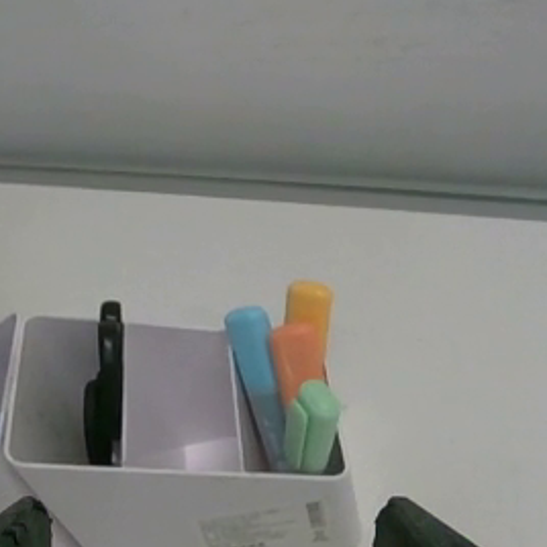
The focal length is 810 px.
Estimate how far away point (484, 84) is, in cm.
57.0
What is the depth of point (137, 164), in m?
0.767
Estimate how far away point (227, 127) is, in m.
0.693
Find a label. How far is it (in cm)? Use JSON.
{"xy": [260, 531], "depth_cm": 40.8}
